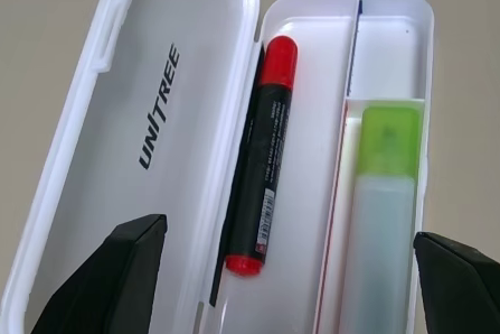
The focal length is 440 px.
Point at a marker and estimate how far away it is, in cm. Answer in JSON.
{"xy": [245, 252], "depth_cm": 19.3}
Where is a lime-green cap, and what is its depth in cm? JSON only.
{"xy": [389, 142], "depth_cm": 19.7}
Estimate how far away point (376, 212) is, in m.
0.192
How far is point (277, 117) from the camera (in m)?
0.214
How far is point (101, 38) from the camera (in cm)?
13.8
